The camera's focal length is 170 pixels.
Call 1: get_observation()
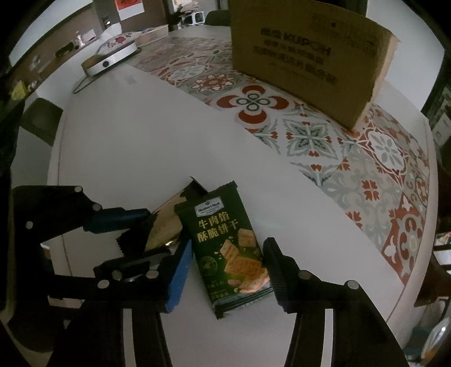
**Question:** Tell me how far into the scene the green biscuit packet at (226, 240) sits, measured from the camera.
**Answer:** 11.2 cm

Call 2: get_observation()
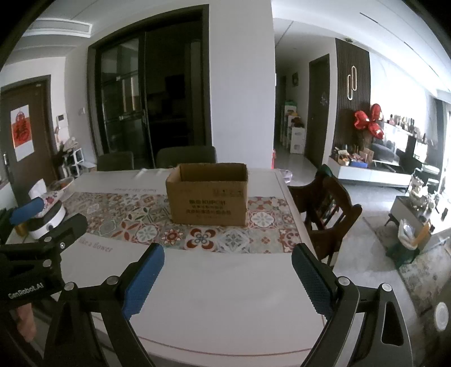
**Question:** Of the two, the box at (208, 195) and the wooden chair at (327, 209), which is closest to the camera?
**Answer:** the box

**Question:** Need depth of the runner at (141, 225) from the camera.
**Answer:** 53.3 cm

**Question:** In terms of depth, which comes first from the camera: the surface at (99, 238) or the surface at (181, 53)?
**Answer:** the surface at (99, 238)

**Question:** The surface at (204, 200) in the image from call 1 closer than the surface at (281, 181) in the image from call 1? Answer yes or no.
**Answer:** yes

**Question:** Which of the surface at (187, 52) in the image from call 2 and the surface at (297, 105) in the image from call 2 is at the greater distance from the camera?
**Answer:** the surface at (297, 105) in the image from call 2

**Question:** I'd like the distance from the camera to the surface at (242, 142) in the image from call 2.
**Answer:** 163.0 cm

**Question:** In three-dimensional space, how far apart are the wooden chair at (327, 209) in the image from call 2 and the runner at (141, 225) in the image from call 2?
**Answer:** 75.1 cm

